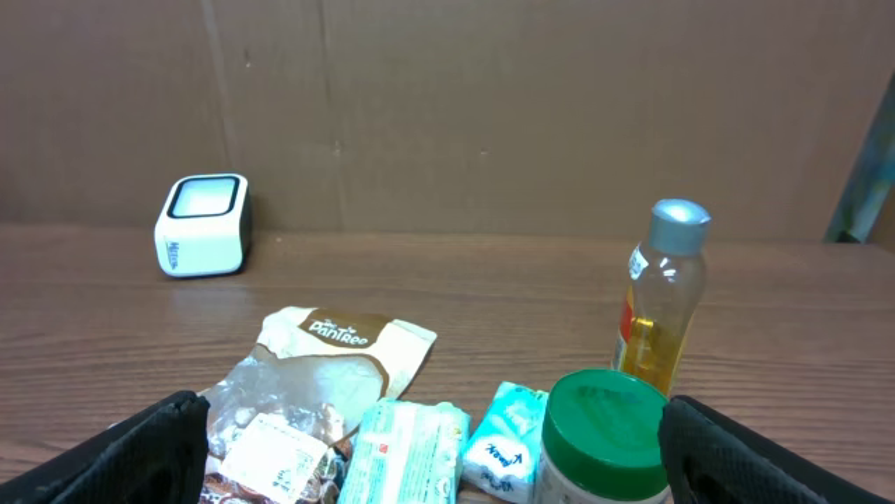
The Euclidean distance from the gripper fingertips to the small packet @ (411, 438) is 20.1 cm.
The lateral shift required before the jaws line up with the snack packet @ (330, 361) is 9.0 cm to the left.
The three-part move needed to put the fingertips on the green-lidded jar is 7.1 cm to the right, 10.2 cm down and 7.2 cm forward.
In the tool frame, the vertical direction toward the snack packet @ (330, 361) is down.
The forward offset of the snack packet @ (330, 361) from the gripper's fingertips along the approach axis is 21.4 cm.
